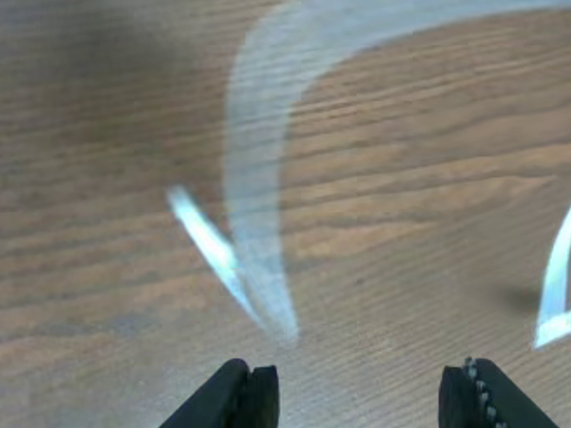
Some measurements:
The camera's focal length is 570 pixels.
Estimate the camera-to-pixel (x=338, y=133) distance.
about 13.2 inches
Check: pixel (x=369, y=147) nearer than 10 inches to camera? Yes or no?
no
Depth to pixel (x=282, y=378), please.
about 11.7 inches
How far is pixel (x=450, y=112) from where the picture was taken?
about 14.0 inches
